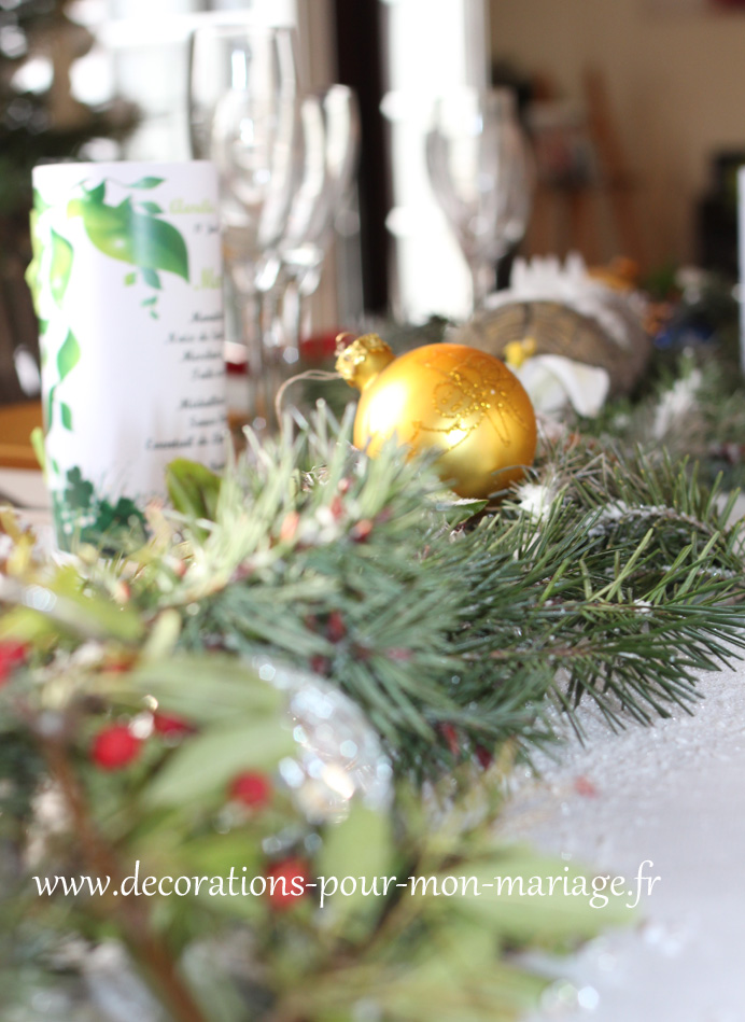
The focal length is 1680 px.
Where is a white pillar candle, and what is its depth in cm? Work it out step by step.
Position in the image: (125, 333)
Edge pixels: (118, 530), (135, 165)
Span in the image = √((135 − 118)² + (530 − 165)²) = 365 px
Real span ≈ 13.2 cm
Depth = focal length × real span ÷ span in the image = 1680 × 13.2 ÷ 365 = 60.8 cm
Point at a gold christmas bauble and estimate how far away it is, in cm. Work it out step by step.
Position in the image: (444, 409)
Edge pixels: (338, 358), (534, 455)
Span in the image = √((534 − 338)² + (455 − 358)²) = 219 px
Real span ≈ 7.5 cm
Depth = focal length × real span ÷ span in the image = 1680 × 7.5 ÷ 219 = 57.5 cm
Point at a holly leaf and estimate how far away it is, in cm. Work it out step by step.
Position in the image: (219, 760)
Edge pixels: (145, 795), (287, 730)
Span in the image = √((287 − 145)² + (795 − 730)²) = 156 px
Real span ≈ 3.6 cm
Depth = focal length × real span ÷ span in the image = 1680 × 3.6 ÷ 156 = 38.8 cm
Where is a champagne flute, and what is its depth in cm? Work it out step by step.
Position in the image: (248, 165)
Edge pixels: (241, 26), (261, 427)
Span in the image = √((261 − 241)² + (427 − 26)²) = 401 px
Real span ≈ 21.5 cm
Depth = focal length × real span ÷ span in the image = 1680 × 21.5 ÷ 401 = 90.1 cm
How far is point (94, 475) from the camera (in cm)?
61.0
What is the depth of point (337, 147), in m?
1.068
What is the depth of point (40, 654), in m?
0.453
